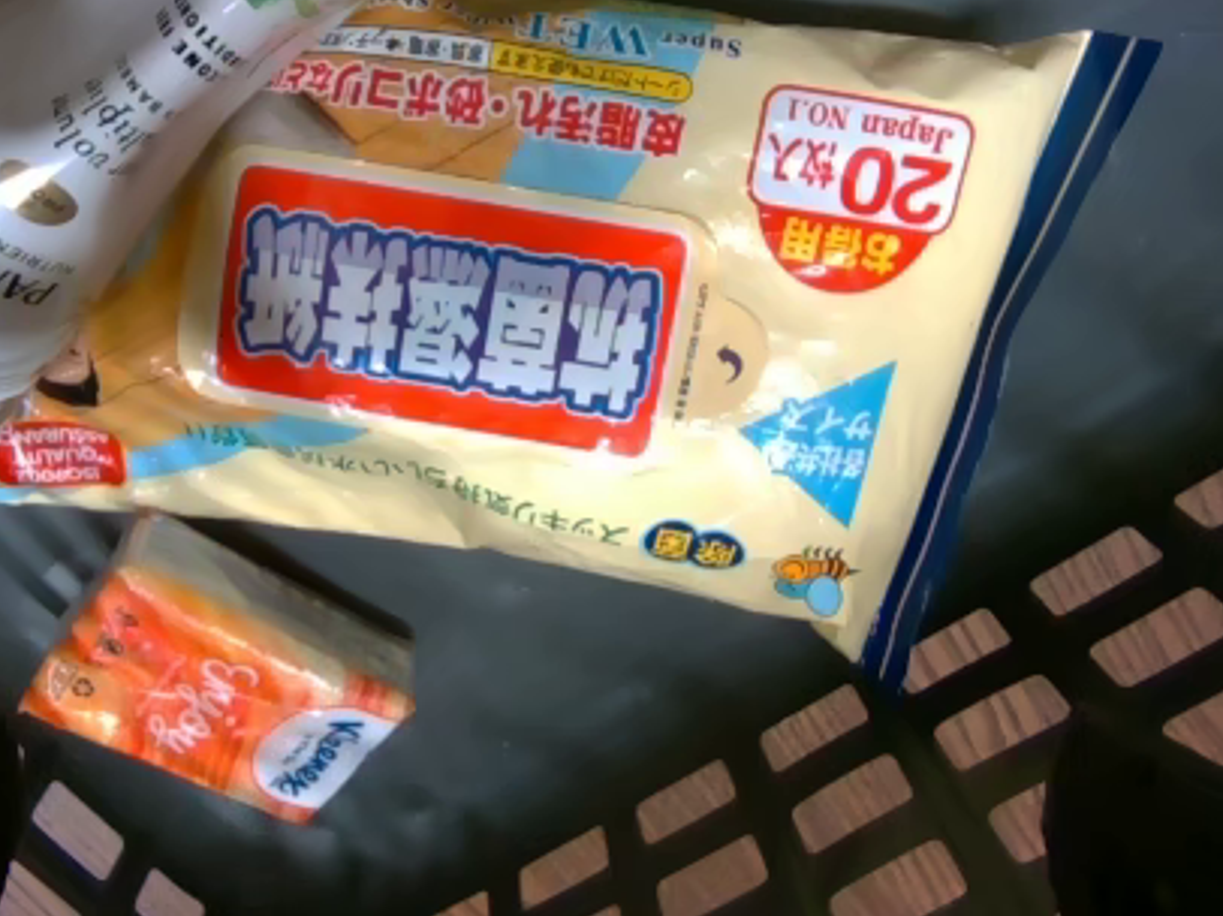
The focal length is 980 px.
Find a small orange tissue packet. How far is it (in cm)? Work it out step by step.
Location: (218, 688)
Edge pixels: (82, 605), (367, 756)
Size in the image = sqrt((367 - 82)**2 + (756 - 605)**2) = 323 px
True size ~ 7.2 cm
Distance = focal length * true size / size in the image = 980 * 7.2 / 323 = 21.8 cm
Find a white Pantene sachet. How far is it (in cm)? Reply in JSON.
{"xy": [61, 140], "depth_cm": 13.6}
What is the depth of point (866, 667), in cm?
21.5
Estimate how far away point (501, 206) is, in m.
0.17
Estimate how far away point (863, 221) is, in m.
0.17
